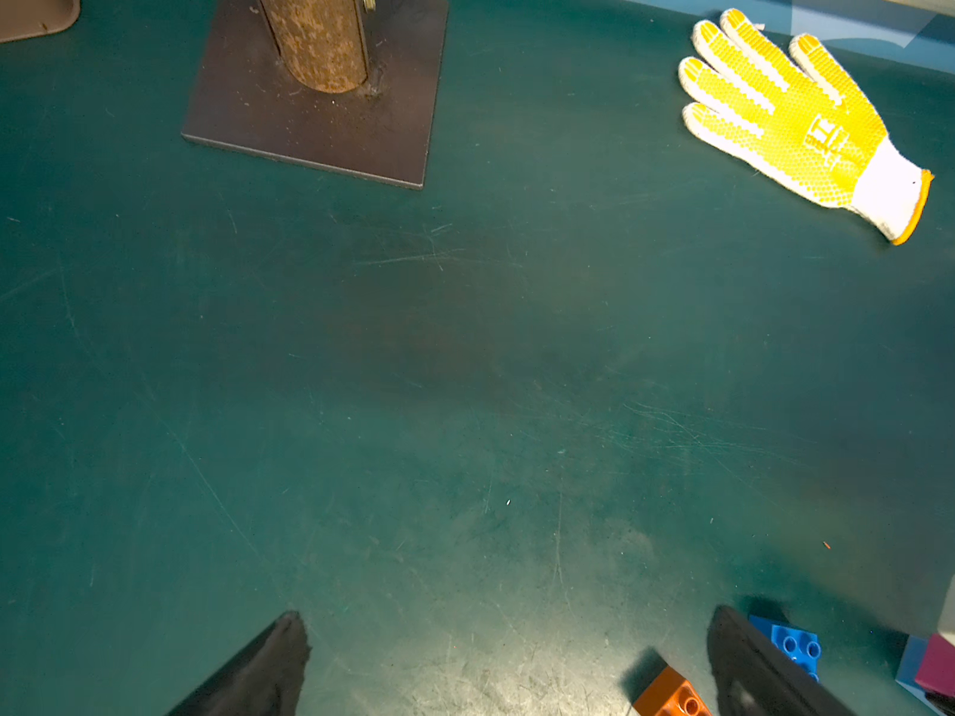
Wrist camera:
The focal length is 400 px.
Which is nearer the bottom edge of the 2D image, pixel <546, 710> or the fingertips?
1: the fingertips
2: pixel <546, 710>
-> 2: pixel <546, 710>
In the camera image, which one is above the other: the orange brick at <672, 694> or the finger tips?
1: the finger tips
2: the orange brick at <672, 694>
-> 1: the finger tips
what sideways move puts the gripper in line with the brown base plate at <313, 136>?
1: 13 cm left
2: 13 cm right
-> 1: 13 cm left
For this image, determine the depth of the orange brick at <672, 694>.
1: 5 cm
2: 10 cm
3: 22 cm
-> 3: 22 cm
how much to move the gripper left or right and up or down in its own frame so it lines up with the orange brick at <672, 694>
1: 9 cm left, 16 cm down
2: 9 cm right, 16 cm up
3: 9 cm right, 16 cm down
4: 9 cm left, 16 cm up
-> 3: 9 cm right, 16 cm down
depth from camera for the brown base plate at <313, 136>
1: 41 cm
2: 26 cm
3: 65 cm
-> 2: 26 cm
